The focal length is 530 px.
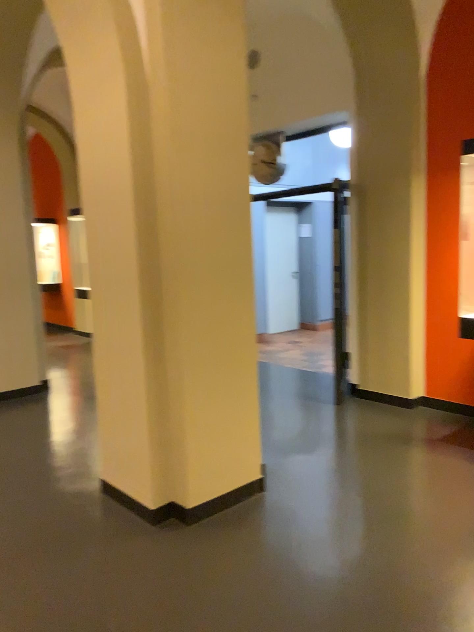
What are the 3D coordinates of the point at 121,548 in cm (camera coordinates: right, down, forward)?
(-56, 116, 255)

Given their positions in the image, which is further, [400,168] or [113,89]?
[400,168]

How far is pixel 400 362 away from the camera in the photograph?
4.57 m

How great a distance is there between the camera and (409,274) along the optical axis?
4422mm

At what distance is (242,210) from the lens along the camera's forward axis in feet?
9.41

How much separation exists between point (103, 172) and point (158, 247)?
0.53 meters

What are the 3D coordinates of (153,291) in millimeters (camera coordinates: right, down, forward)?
(-427, -91, 2711)

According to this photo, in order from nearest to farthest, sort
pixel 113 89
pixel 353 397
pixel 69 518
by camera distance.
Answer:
1. pixel 113 89
2. pixel 69 518
3. pixel 353 397

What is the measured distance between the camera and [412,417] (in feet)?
14.0

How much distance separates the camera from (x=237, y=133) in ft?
9.20

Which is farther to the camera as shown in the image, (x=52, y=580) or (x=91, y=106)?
(x=91, y=106)

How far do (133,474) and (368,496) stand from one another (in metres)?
1.33

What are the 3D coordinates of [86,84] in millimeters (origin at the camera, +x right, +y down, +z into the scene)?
(-775, -1167, 2730)

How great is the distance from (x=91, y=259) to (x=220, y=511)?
159 cm

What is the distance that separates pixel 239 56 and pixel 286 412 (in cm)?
287

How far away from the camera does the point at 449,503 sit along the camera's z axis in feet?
9.34

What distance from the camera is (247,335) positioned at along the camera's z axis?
2953 mm

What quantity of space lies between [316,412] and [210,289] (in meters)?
2.17

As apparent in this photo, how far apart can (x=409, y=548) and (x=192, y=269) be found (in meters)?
1.69

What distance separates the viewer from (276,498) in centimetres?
300

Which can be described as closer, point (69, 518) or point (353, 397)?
point (69, 518)

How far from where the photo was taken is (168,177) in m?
2.62

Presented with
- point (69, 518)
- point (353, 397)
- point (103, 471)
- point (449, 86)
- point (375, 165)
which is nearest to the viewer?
point (69, 518)
